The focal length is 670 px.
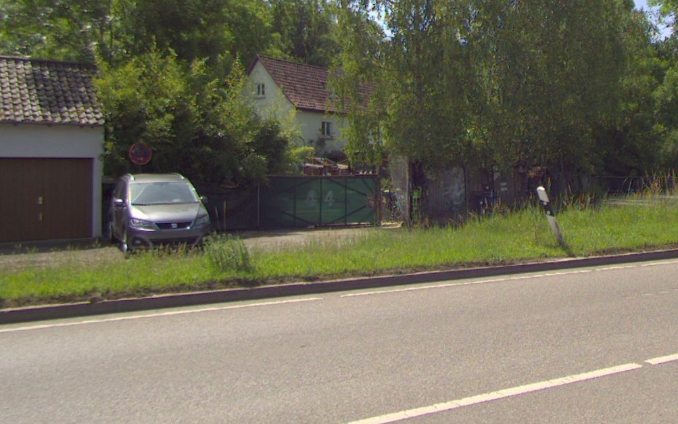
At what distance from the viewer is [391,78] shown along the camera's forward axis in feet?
69.9

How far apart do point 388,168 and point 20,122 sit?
10101mm

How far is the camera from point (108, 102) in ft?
62.8

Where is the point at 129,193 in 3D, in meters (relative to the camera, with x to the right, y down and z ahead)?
(-4.98, -0.45, 17.04)

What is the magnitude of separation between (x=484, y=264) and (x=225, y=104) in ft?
42.4

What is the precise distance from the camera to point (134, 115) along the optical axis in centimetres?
2010

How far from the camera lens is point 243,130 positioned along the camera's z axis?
20633 mm

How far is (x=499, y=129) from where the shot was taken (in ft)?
68.2

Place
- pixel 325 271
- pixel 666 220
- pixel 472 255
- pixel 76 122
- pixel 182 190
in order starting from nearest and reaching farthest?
pixel 325 271 < pixel 472 255 < pixel 666 220 < pixel 182 190 < pixel 76 122

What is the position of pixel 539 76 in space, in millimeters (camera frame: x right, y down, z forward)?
(6451, -4192, 20565)

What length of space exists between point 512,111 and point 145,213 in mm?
11149

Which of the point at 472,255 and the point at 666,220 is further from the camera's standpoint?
the point at 666,220

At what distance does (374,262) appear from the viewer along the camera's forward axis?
8.77m

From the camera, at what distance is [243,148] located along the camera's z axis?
21494 millimetres

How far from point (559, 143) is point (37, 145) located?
18959mm

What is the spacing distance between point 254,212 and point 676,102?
4206 centimetres

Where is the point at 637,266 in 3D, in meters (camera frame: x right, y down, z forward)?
(4.31, 0.78, 9.23)

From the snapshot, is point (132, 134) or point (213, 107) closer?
point (132, 134)

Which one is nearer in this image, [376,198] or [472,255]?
[472,255]

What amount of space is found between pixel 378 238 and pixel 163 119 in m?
10.3

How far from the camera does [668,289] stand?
7.45m

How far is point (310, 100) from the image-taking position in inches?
1791

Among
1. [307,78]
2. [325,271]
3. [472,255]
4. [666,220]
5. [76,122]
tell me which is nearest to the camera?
[325,271]
